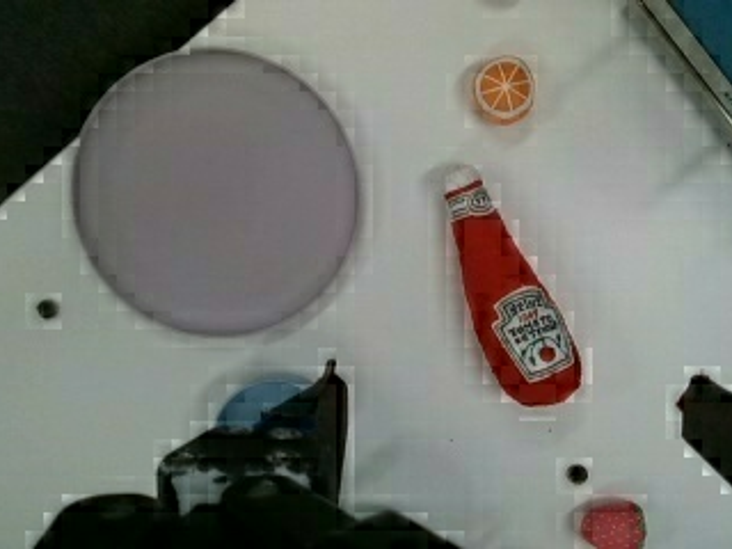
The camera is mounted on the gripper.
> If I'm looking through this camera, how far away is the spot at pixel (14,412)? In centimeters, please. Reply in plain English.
59.2 cm from the camera.
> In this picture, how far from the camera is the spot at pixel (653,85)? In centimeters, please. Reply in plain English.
Roughly 59.1 cm from the viewpoint.
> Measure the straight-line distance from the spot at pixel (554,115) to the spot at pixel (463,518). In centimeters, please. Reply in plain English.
34.7 cm or so.
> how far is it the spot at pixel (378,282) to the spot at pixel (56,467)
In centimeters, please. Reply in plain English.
roughly 30.8 cm
